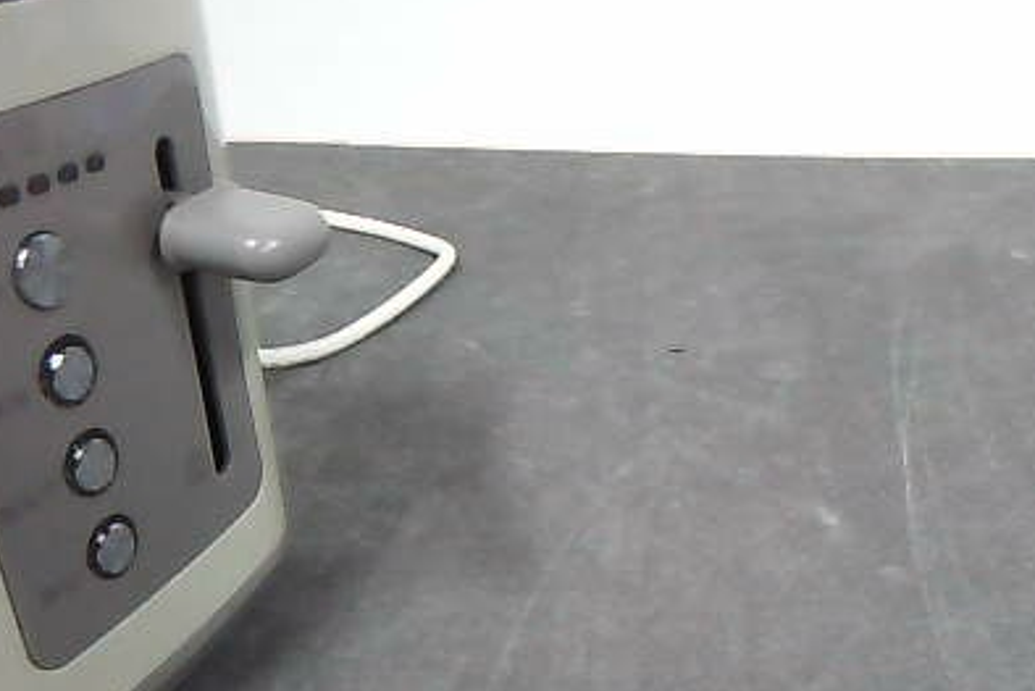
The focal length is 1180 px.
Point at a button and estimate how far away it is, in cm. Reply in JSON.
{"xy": [43, 258], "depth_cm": 22.1}
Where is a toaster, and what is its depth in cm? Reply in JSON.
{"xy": [51, 482], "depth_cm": 23.4}
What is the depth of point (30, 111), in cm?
21.1
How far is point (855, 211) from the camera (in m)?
0.660
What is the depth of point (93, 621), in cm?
25.3
